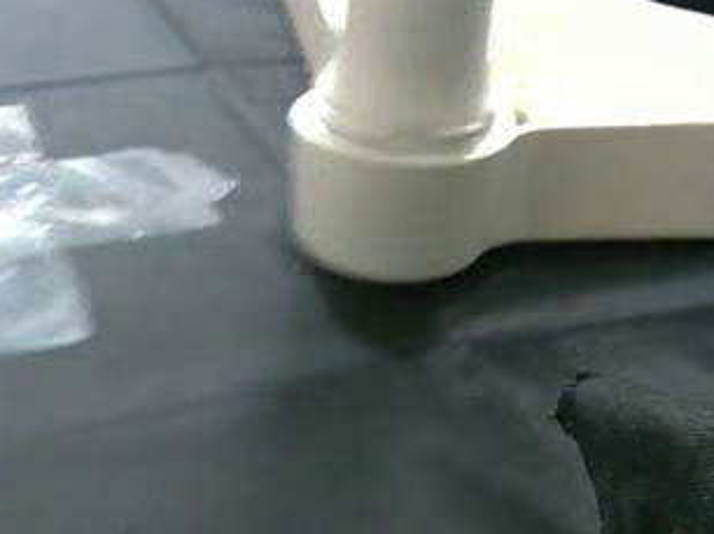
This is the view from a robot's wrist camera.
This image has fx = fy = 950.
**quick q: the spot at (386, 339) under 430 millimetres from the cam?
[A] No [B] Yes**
B

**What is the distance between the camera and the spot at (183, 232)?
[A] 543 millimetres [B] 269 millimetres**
B

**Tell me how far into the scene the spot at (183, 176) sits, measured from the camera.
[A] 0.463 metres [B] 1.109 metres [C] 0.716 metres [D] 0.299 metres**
D

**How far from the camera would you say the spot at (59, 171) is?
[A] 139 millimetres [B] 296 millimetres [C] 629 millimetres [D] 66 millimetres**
B

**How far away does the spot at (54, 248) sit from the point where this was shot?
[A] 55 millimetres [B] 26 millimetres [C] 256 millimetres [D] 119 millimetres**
C

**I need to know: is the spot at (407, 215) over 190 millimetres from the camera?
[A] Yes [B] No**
A

